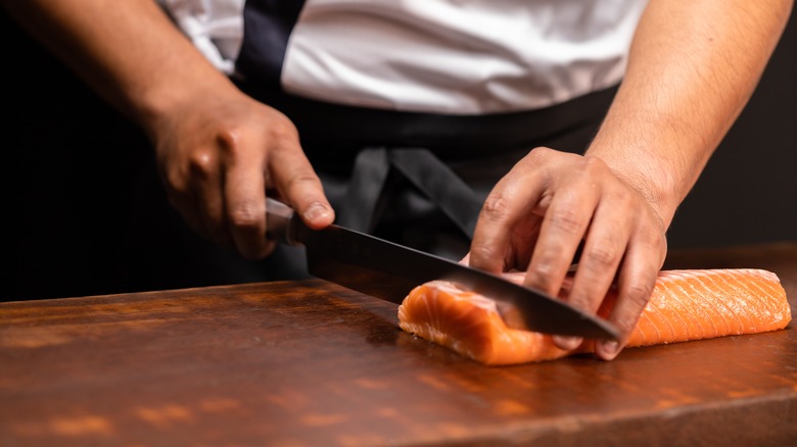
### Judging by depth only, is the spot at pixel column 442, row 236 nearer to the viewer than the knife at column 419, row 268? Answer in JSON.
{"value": false}

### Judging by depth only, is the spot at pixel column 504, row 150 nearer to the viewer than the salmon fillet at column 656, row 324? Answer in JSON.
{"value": false}

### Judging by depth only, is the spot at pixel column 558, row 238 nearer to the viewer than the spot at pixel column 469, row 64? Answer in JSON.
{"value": true}

